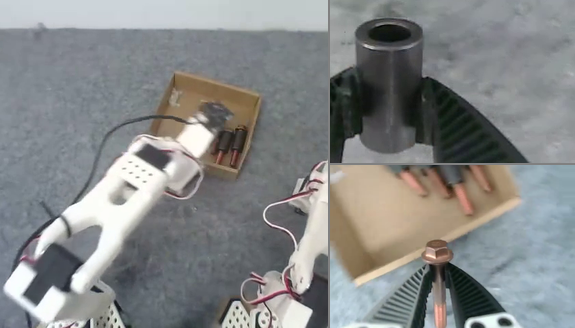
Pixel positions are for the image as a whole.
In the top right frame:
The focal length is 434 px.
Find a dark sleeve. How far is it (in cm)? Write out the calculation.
Position in the image: (387, 62)
Endpoints: (389, 18), (389, 152)
Size in the image = 152 − 18 = 134 px
Physical size ≈ 3.8 cm
Depth = focal length × physical size / size in the image = 434 × 3.8 / 134 = 12.3 cm
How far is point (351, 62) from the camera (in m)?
0.139
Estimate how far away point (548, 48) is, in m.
0.137
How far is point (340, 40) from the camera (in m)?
0.138
